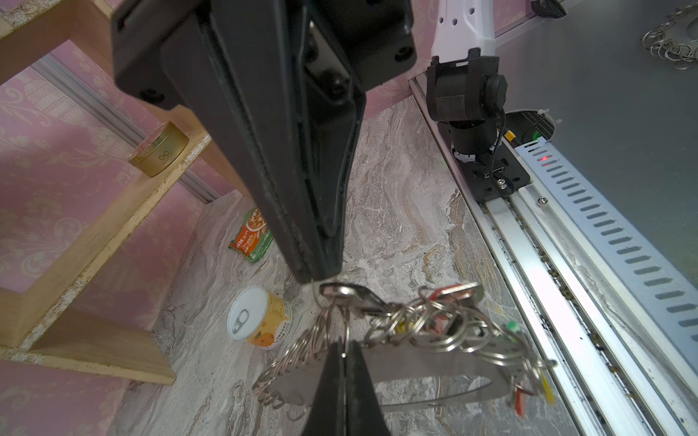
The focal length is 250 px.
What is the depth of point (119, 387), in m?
0.501
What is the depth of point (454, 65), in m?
0.293
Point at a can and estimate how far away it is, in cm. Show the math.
Position in the image: (260, 315)
Endpoints: (230, 307), (290, 326)
Size in pixels = √((290 − 230)² + (326 − 307)²) = 63 px
True size ≈ 9.5 cm
Depth = focal length × true size ÷ size in pixels = 250 × 9.5 ÷ 63 = 37.7 cm
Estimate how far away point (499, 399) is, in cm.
23.0
